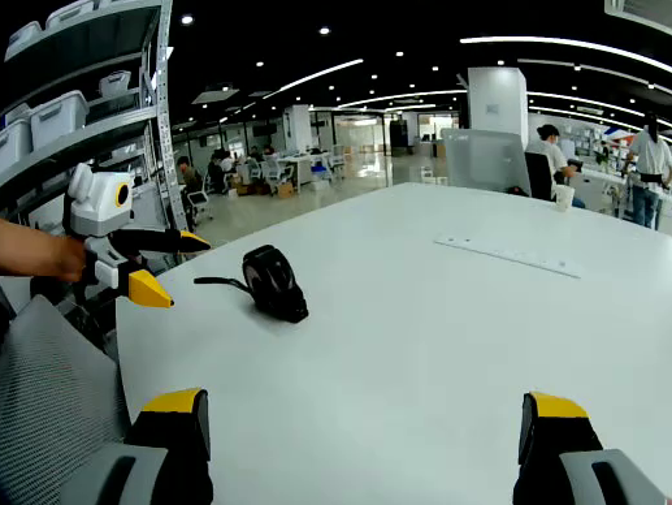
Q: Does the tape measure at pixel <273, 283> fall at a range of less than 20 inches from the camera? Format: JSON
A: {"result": true}
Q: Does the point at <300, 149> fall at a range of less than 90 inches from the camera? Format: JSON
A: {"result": false}
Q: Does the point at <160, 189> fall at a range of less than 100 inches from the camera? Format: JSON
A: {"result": true}
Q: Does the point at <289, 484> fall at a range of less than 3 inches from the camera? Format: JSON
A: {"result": false}
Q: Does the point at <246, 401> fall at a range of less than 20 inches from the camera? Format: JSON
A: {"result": true}
